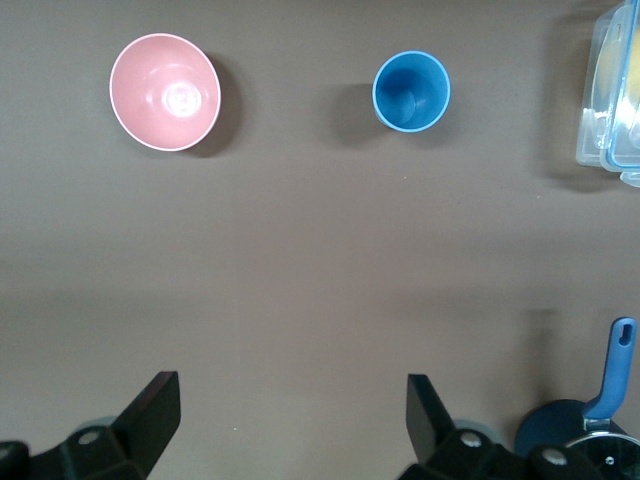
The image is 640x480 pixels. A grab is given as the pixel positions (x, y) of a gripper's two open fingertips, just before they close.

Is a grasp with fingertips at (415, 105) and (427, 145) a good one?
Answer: Yes

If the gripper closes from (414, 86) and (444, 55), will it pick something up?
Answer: Yes

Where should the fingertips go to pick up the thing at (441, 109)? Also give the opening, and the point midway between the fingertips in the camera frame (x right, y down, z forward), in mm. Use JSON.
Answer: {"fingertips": [[380, 145], [396, 108]], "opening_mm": 46, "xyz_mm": [78, -136, 458]}

